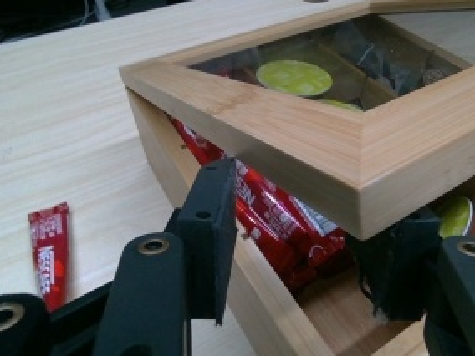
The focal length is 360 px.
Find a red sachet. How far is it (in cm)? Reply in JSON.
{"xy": [47, 219], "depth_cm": 24.9}
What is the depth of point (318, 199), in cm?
7.6
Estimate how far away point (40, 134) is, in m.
0.33
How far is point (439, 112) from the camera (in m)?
0.08
